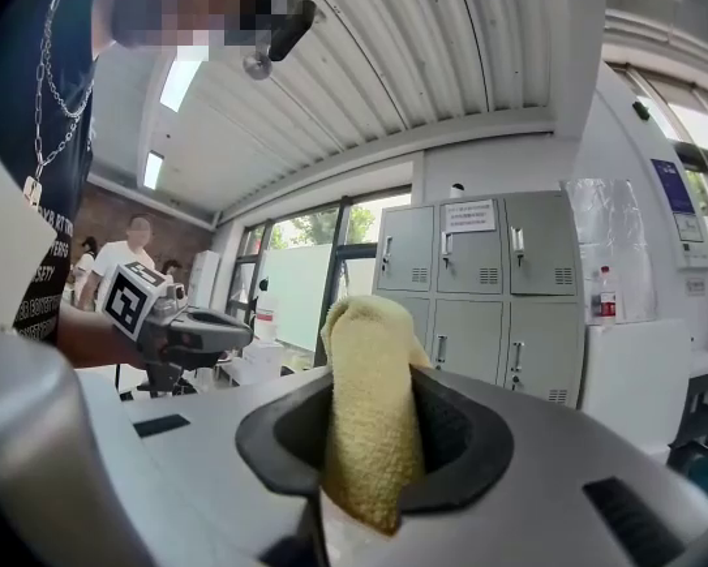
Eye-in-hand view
- the spot at pixel [438, 411] distance to camera: 7 cm.
- the spot at pixel [505, 149] depth (from camera): 105 cm.
- viewer distance to the spot at pixel [291, 316]: 266 cm.
- Distance (the spot at pixel [291, 316], the spot at pixel [438, 411]): 277 cm.
- line length the spot at pixel [505, 149] to the spot at pixel [531, 112]: 41 cm.
- sensor-to-spot at pixel [531, 112] distance: 82 cm.
